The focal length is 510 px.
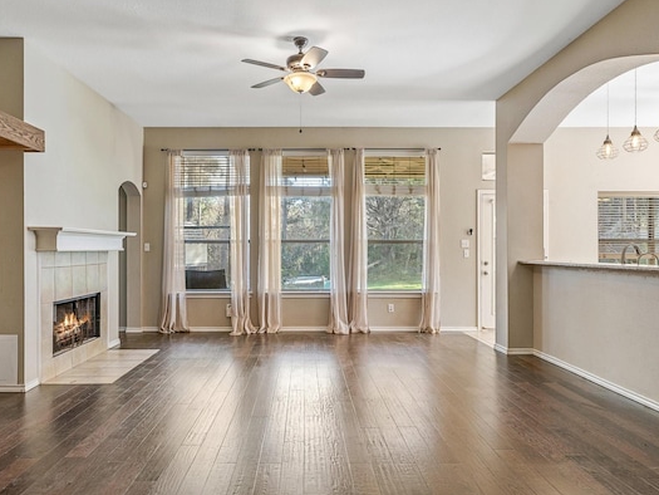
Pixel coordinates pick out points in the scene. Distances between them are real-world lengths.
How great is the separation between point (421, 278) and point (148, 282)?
390 cm

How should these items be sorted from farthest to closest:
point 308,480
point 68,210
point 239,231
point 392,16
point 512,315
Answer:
point 239,231
point 512,315
point 68,210
point 392,16
point 308,480

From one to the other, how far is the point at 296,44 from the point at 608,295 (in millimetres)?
3387

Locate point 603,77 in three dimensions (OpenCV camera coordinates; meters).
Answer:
(2.31, -1.44, 4.40)

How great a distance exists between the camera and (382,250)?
289 inches

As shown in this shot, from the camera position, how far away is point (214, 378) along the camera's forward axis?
4.47 m

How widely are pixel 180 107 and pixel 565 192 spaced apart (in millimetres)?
5531

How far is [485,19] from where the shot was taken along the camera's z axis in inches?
154

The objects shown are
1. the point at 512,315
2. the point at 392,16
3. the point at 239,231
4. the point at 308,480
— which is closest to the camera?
the point at 308,480

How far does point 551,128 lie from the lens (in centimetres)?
543

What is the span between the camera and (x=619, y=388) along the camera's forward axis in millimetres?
4152

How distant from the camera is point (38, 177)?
424 cm

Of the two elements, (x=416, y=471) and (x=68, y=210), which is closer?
(x=416, y=471)

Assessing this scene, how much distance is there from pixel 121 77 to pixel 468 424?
4503mm

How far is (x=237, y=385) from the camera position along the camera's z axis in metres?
4.26

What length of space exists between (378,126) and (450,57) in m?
2.58

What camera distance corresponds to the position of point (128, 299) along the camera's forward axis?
23.2 ft

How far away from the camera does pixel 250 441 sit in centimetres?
297

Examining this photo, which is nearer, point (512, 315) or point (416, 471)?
point (416, 471)

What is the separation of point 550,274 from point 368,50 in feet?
9.62

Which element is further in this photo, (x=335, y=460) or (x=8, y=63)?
(x=8, y=63)

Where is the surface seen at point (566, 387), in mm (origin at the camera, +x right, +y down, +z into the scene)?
(1973, 1168, 4297)

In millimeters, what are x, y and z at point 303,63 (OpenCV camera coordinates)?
(-216, -1487, 4105)
